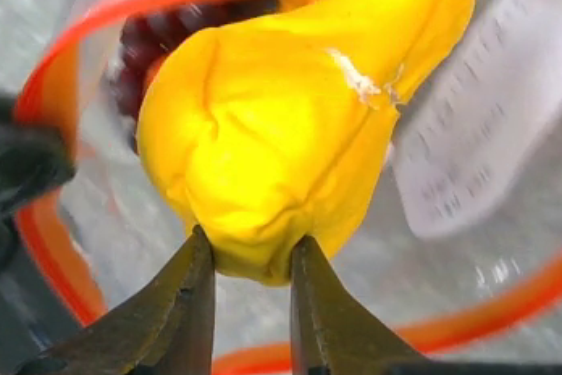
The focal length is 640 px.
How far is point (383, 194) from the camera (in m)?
0.32
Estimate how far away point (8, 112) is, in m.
0.12
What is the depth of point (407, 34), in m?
0.14
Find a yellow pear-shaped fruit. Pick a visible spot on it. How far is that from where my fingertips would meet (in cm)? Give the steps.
Where the fingertips would meet: pixel (253, 248), depth ≈ 14.9 cm
Yellow pear-shaped fruit: pixel (268, 117), depth ≈ 12.9 cm
Forward = object depth − fingertip depth = 12.9 − 14.9 = -2.0 cm
Right of the fingertips ≈ 0.4 cm
Down from the fingertips ≈ -2.9 cm
Distance = √(forward² + right² + down²) = √((-2.0)² + 0.4² + (-2.9)²) = 3.5 cm
